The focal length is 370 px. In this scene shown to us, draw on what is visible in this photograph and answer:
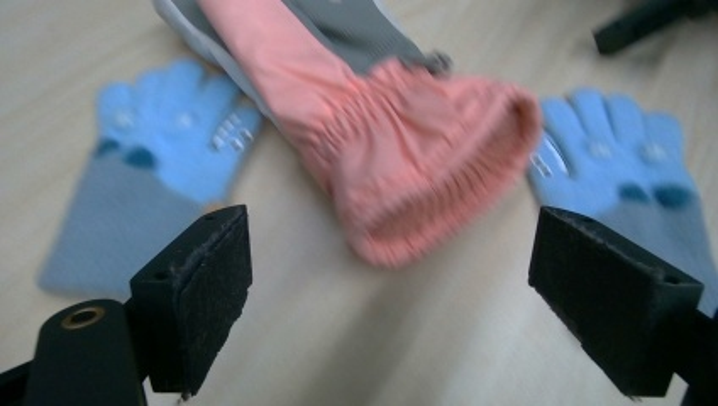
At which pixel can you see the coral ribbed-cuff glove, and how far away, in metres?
(407, 170), 0.127 metres

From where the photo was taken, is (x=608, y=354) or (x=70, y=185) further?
(x=70, y=185)

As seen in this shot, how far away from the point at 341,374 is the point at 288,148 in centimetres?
11.0

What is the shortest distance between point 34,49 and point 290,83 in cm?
18.0

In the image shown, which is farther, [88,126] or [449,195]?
[88,126]

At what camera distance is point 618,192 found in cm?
17.2

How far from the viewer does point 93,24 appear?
0.229 metres

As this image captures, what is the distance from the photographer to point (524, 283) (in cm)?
16.2

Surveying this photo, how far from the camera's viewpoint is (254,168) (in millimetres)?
183

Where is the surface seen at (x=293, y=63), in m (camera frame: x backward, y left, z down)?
(-0.157, 0.028, -0.060)

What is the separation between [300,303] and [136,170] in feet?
0.308

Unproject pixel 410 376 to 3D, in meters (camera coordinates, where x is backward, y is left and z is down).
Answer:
(-0.143, -0.020, 0.068)

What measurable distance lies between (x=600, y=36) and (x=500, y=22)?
0.197 feet

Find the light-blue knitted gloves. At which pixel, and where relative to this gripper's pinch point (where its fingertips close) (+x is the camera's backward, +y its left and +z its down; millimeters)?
[160, 137], offset (-65, 107, -39)

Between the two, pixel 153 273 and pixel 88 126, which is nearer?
pixel 153 273

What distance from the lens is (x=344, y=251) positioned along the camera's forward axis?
0.541 feet

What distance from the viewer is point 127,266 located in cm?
14.2

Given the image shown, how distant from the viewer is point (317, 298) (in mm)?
155

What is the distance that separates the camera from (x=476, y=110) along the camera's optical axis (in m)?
0.133
